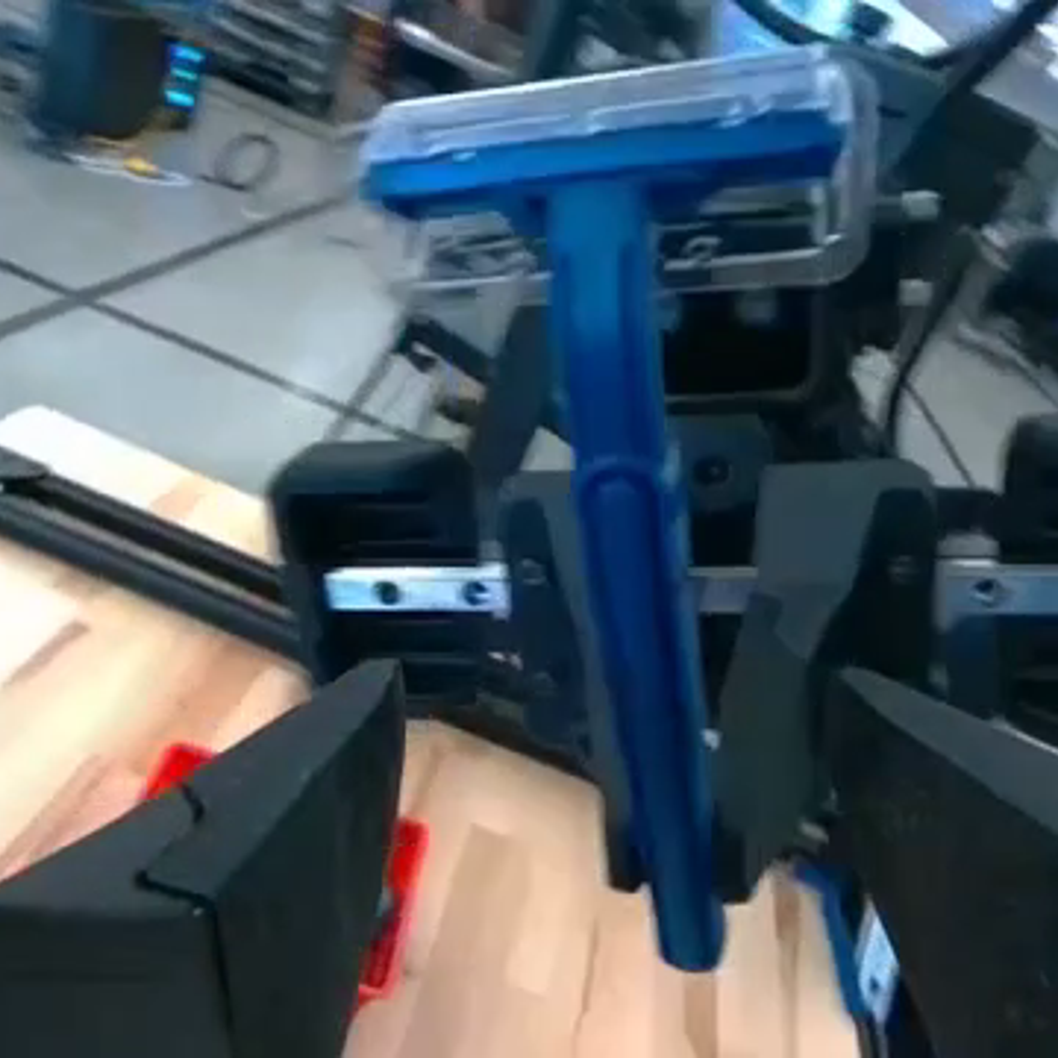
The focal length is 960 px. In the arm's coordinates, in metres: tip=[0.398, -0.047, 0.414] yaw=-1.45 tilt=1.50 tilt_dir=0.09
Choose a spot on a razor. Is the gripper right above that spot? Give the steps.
Razor: at (627, 442)
Spot straight below the gripper: (619, 703)
Error right in the picture ≈ -0.012 m
Error up in the picture ≈ 0.001 m
Picture right, in the arm's axes = (cos(yaw), sin(yaw)) = (cos(-1.45), sin(-1.45)) = (0.121, -0.993)
Picture up, in the arm's axes = (-sin(yaw), cos(yaw)) = (0.993, 0.121)
Move = error right × picture right + error up × picture up = -0.012 × (0.121, -0.993) + 0.001 × (0.993, 0.121) = (0.000, 0.012) m
Target = tip + move = (0.398, -0.047) + (0.000, 0.012) = (0.398, -0.035) m
Length of the move = √(0.000² + 0.012²) = 0.012 m
Lined up (within 0.02 m)? 0.012 < 0.02, so yes
